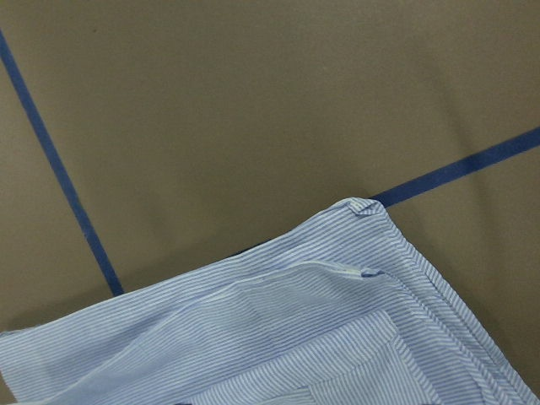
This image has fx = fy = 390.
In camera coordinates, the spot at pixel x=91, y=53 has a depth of 268 millimetres.
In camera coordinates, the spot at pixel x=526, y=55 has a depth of 212 millimetres.
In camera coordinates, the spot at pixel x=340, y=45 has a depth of 233 millimetres.
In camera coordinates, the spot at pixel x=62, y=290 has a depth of 294 millimetres.
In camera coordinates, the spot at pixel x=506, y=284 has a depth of 228 millimetres.
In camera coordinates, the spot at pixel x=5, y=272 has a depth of 303 millimetres.
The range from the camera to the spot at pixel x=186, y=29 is 253 millimetres.
